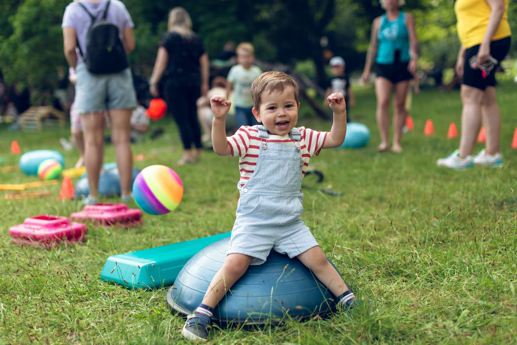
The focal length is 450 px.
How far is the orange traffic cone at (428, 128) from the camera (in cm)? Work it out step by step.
Edge pixels: (429, 118), (429, 135)
Real size: about 34.7 cm
Size in the image = 135 - 118 = 17 px
Depth = focal length * real size / size in the image = 450 * 34.7 / 17 = 918.5 cm
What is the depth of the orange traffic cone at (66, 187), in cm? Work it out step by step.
Edge pixels: (66, 175), (66, 199)
Real size: about 26.7 cm
Size in the image = 199 - 175 = 24 px
Depth = focal length * real size / size in the image = 450 * 26.7 / 24 = 500.6 cm
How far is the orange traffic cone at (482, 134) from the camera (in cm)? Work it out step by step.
Edge pixels: (483, 127), (481, 143)
Real size: about 26.8 cm
Size in the image = sqrt((483 - 481)^2 + (143 - 127)^2) = 16 px
Depth = focal length * real size / size in the image = 450 * 26.8 / 16 = 753.8 cm
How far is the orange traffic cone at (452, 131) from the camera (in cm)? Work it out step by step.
Edge pixels: (452, 122), (452, 138)
Real size: about 29.7 cm
Size in the image = 138 - 122 = 16 px
Depth = focal length * real size / size in the image = 450 * 29.7 / 16 = 835.3 cm
